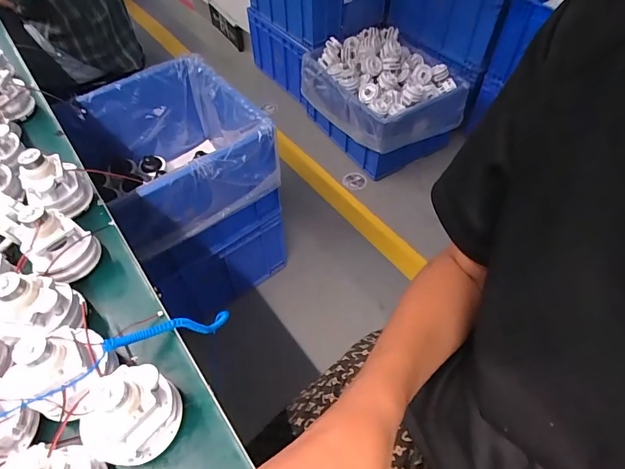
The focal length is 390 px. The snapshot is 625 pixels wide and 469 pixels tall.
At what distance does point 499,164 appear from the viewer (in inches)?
10.86

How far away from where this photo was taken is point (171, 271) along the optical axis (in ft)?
3.120

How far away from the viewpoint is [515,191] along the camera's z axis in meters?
0.270

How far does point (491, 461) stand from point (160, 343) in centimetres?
31.8

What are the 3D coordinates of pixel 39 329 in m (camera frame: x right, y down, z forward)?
(-0.251, 0.087, 0.354)

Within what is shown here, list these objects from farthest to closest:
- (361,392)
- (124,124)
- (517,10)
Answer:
(517,10) → (124,124) → (361,392)

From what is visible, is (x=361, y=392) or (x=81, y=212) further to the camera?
(x=81, y=212)

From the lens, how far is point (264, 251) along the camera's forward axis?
120.8 cm

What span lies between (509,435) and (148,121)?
107.7 centimetres

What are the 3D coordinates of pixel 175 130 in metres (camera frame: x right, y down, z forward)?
(-0.414, -0.314, 1.175)

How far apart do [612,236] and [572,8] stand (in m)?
0.133

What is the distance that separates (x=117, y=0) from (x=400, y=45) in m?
1.081

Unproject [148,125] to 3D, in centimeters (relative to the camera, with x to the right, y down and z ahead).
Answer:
(-45.5, -30.3, 107.7)

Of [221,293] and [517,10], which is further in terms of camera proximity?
[517,10]

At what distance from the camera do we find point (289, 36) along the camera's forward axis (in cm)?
197.7

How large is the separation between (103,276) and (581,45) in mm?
462

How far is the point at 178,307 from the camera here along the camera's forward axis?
3.395 feet

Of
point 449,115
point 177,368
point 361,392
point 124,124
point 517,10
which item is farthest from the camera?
point 449,115

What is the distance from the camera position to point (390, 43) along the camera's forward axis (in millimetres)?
1655

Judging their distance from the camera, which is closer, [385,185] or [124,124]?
[124,124]

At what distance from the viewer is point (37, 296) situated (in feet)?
1.134

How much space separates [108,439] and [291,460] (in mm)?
171

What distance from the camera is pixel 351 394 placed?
0.268 m
